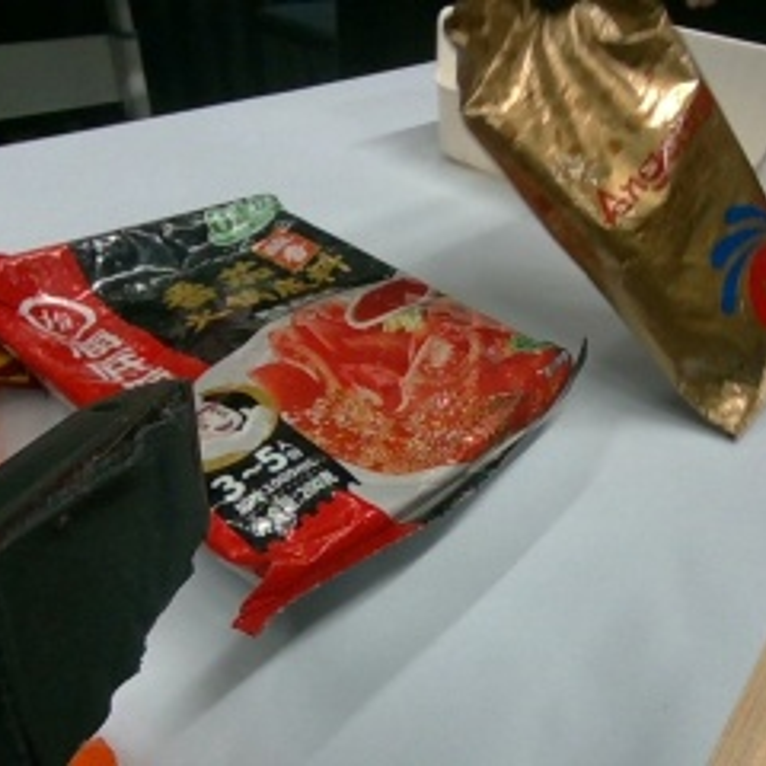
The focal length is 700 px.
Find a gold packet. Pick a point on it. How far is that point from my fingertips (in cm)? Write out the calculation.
Where the fingertips would meet: at (538, 429), depth ≈ 11.4 cm
Gold packet: at (588, 103), depth ≈ 23.2 cm
Forward = object depth - fingertip depth = 23.2 - 11.4 = 11.8 cm
Right of the fingertips ≈ 2.7 cm
Down from the fingertips ≈ -10.2 cm
Total distance = sqrt(forward^2 + right^2 + down^2) = sqrt(11.8^2 + 2.7^2 + (-10.2)^2) = 15.8 cm
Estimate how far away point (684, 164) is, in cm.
24.1
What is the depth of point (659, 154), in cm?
23.6
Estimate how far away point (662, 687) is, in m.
0.184
